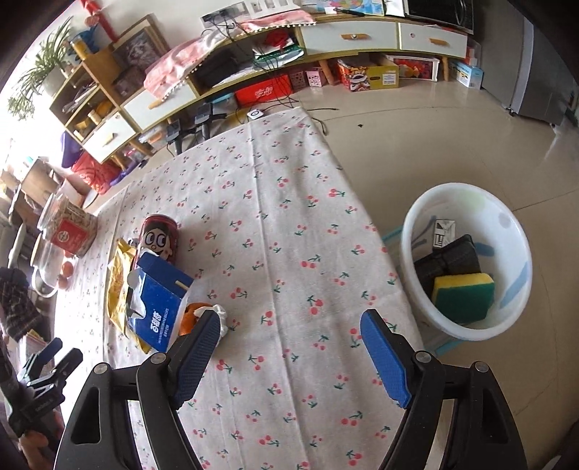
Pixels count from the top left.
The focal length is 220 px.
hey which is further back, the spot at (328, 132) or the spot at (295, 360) spot at (328, 132)
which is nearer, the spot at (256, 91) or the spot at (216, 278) spot at (216, 278)
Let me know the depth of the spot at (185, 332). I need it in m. 0.196
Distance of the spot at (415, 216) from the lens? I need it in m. 0.220
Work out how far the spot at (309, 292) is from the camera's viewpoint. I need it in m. 0.202
